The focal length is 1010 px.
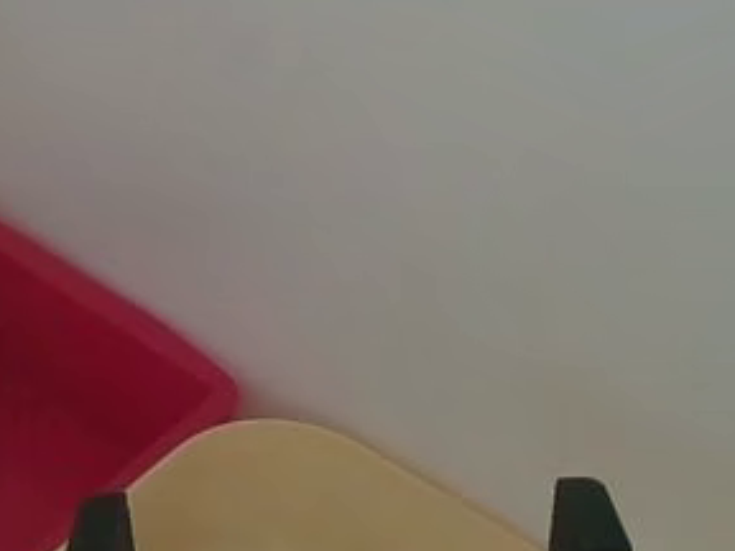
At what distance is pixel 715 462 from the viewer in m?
0.325

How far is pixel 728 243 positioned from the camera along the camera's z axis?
0.964 feet

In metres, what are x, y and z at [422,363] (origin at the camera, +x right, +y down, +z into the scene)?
(0.019, 0.032, 0.369)

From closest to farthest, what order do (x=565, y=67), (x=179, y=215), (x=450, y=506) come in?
(x=565, y=67) < (x=450, y=506) < (x=179, y=215)

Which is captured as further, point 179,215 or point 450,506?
point 179,215

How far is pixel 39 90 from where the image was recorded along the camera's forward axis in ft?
1.352

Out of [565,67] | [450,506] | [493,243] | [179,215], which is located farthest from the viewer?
[179,215]

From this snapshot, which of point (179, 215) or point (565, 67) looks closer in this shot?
point (565, 67)

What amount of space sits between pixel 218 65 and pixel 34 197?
0.128 m

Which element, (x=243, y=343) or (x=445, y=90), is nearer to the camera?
(x=445, y=90)

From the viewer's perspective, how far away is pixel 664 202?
29.9 cm

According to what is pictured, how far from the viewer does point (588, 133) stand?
302 millimetres

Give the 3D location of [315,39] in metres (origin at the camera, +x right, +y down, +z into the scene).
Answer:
(-0.018, -0.079, 0.337)

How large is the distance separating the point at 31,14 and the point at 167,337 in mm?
142

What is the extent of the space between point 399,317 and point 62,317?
0.149 meters

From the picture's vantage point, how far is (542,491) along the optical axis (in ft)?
1.194

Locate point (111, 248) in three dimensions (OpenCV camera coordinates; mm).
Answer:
(-110, -11, 425)

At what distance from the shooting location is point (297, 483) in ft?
1.263

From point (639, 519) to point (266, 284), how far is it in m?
0.161

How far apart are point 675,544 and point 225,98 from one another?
222 millimetres

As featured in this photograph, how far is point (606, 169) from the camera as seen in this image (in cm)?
30.4

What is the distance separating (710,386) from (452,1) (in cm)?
14.2

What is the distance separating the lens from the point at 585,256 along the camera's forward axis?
319 mm
